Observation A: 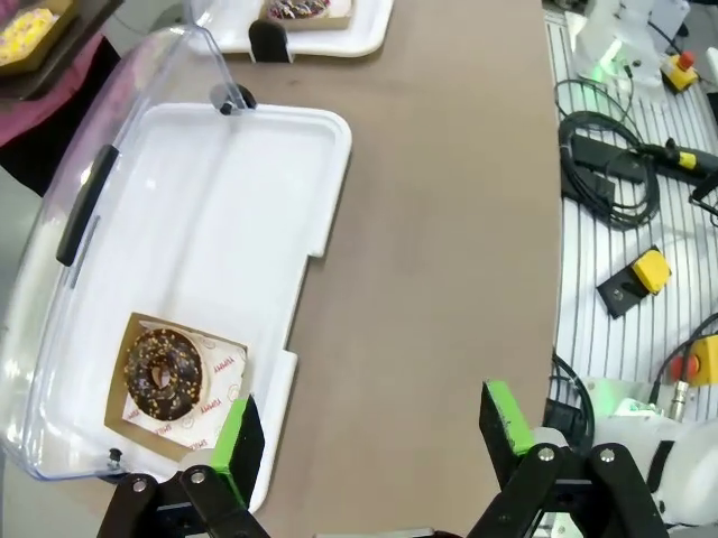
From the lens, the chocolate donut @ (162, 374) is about 36.7 cm away.
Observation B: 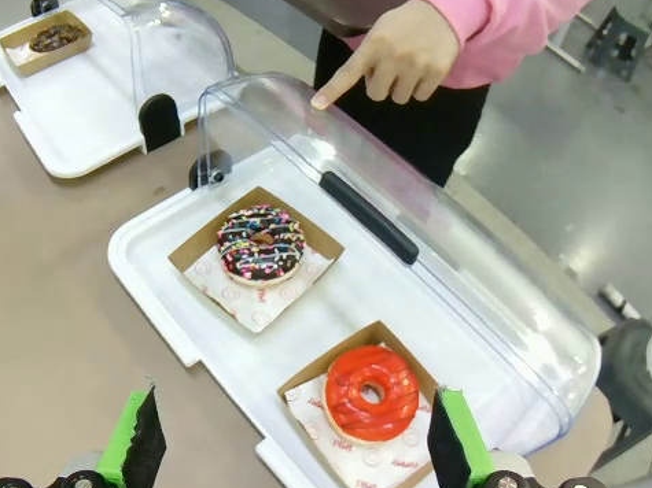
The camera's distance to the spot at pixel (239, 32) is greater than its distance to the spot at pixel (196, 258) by 169.8 cm.
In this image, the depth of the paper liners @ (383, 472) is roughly 42.9 cm.
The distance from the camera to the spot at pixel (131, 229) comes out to 51.6 cm.
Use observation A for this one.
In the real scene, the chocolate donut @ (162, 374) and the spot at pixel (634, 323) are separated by 64.0 cm, point to point.
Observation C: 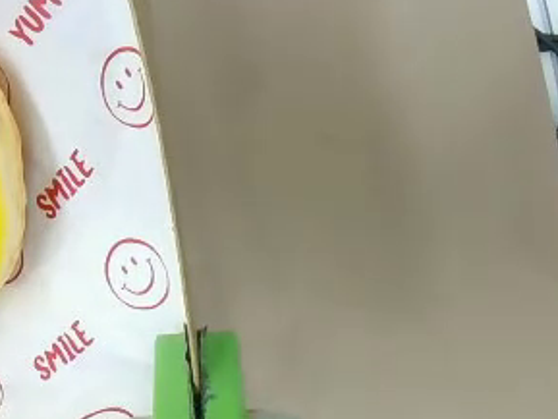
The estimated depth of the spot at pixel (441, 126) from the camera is 38.4 cm.
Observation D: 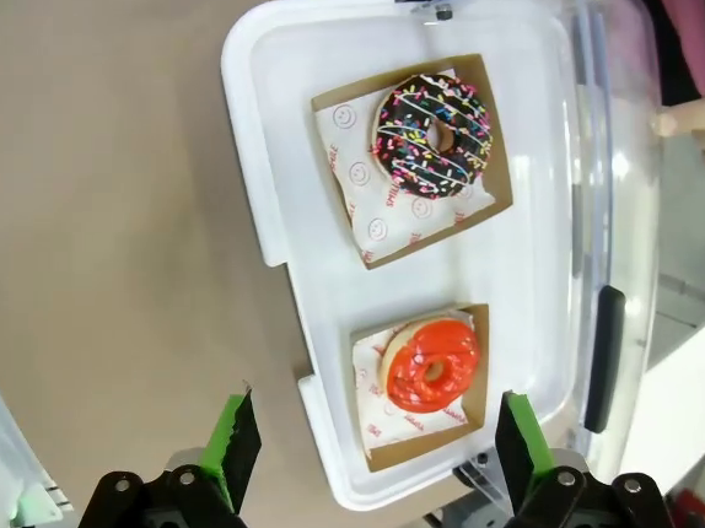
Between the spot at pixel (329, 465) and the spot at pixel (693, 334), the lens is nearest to the spot at pixel (329, 465).
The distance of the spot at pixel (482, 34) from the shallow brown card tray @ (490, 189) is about 13.7 cm.
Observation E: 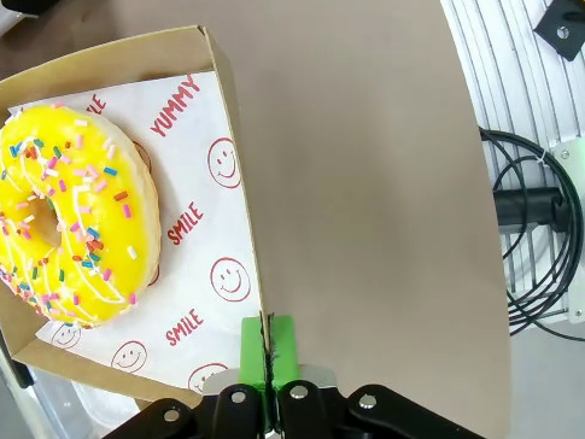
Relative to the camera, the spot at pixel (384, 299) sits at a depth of 41.3 cm.
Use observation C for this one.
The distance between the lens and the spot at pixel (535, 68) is 36.4 cm.
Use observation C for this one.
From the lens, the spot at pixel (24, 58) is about 15.1 cm away.
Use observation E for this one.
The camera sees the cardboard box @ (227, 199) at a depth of 15.4 cm.
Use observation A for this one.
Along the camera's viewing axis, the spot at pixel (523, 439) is 10.1 cm out.
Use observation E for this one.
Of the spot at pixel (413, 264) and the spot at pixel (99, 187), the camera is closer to the spot at pixel (99, 187).
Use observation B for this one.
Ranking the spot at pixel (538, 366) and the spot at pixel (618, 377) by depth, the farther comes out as the spot at pixel (618, 377).
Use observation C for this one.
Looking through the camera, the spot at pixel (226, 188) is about 41.8 cm away.
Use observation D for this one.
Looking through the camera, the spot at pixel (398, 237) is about 35.3 cm away.
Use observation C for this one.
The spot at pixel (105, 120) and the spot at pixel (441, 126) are 26.9 cm apart.
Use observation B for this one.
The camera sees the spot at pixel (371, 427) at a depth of 42.4 cm.
